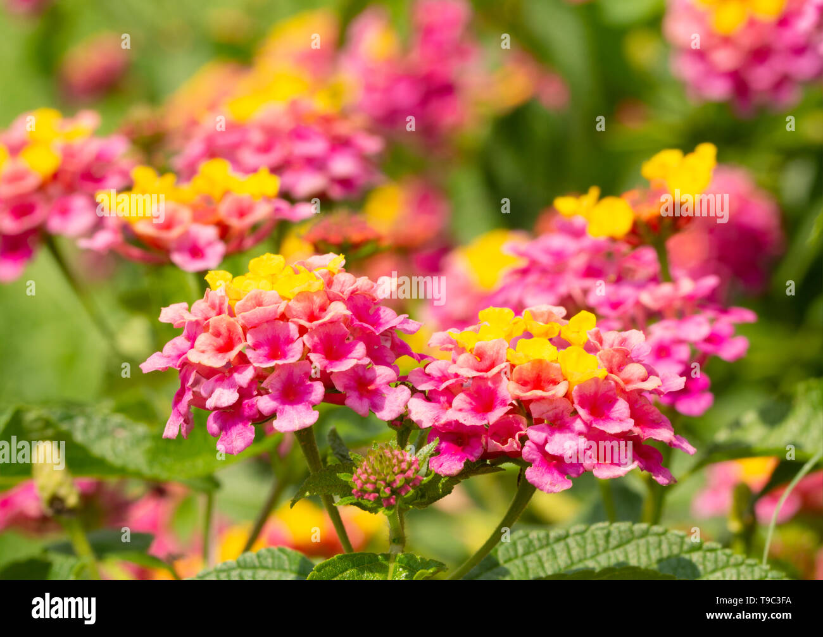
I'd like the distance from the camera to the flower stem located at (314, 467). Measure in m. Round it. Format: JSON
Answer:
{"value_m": 0.20}
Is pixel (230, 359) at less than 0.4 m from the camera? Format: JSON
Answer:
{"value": true}
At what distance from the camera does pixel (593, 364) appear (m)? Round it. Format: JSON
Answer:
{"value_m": 0.19}
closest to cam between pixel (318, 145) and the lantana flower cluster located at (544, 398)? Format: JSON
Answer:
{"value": "lantana flower cluster located at (544, 398)"}
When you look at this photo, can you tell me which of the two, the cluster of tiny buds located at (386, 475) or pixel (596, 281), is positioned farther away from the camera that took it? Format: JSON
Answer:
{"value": "pixel (596, 281)"}
